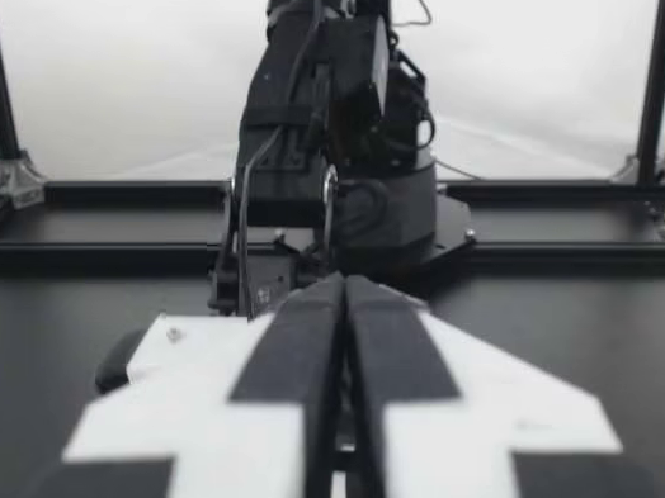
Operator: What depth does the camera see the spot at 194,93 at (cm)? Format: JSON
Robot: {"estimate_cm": 98.7}
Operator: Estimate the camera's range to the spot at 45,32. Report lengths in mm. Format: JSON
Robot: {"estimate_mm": 916}
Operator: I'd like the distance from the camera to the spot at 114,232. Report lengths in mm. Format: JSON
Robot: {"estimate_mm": 862}
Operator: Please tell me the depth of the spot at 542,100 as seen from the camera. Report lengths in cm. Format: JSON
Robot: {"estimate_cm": 96.1}
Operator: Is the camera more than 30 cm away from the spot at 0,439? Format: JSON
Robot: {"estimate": true}
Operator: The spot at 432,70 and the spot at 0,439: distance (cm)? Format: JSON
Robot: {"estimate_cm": 65.7}
